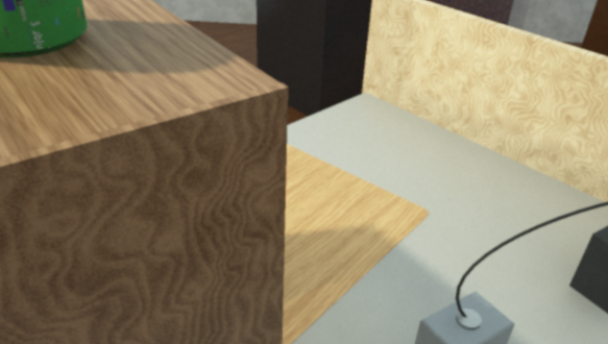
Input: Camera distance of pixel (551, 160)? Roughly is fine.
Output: 1060 mm
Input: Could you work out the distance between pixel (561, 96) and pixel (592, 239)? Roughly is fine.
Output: 335 mm
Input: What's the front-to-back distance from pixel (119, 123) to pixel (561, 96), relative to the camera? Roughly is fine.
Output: 700 mm
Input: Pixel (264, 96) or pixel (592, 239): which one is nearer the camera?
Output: pixel (264, 96)
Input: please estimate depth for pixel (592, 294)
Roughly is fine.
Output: 791 mm
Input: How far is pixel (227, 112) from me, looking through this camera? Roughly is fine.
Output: 328 mm
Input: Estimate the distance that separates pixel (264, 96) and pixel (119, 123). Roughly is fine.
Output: 87 mm
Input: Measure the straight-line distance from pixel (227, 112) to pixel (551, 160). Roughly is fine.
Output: 899 mm
